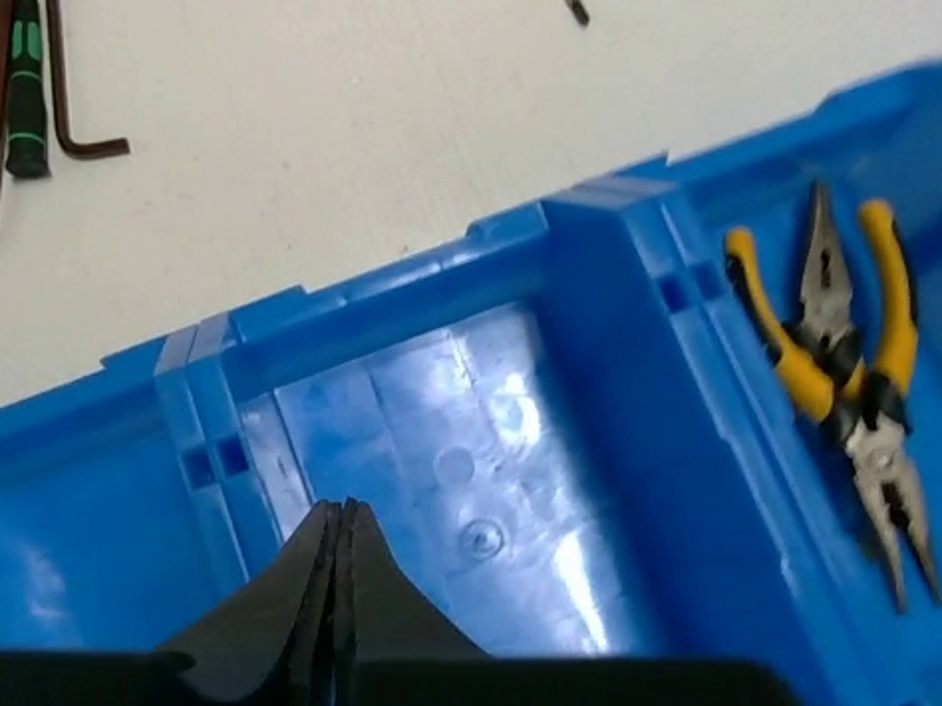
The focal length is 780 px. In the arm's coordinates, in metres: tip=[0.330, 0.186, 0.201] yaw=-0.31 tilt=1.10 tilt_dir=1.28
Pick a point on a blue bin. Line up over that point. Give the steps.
Blue bin: pixel (555, 408)
Going straight down, the gripper lands at: (377, 566)
Error right in the image ~ 0.077 m
Error up in the image ~ 0.068 m
Image right, in the arm's axes = (cos(yaw), sin(yaw)) = (cos(-0.31), sin(-0.31)) = (0.952, -0.305)
Image up, in the arm's axes = (-sin(yaw), cos(yaw)) = (0.305, 0.952)
Move = error right * image right + error up * image up = 0.077 * (0.952, -0.305) + 0.068 * (0.305, 0.952) = (0.094, 0.041) m
Goal = tip + move = (0.330, 0.186) + (0.094, 0.041) = (0.424, 0.227) m
Distance to move = sqrt(0.094**2 + 0.041**2) = 0.103 m
Lined up already (within 0.02 m)? 0.103 >= 0.02, so no
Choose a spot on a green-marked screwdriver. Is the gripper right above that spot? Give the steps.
Green-marked screwdriver: pixel (28, 116)
Going straight down, the gripper lands at: (377, 566)
Error right in the image ~ -0.165 m
Error up in the image ~ 0.208 m
Image right, in the arm's axes = (cos(yaw), sin(yaw)) = (cos(-0.31), sin(-0.31)) = (0.952, -0.305)
Image up, in the arm's axes = (-sin(yaw), cos(yaw)) = (0.305, 0.952)
Move = error right * image right + error up * image up = -0.165 * (0.952, -0.305) + 0.208 * (0.305, 0.952) = (-0.094, 0.248) m
Goal = tip + move = (0.330, 0.186) + (-0.094, 0.248) = (0.236, 0.434) m
Distance to move = sqrt((-0.094)**2 + 0.248**2) = 0.265 m
Lined up (within 0.02 m)? 0.265 >= 0.02, so no
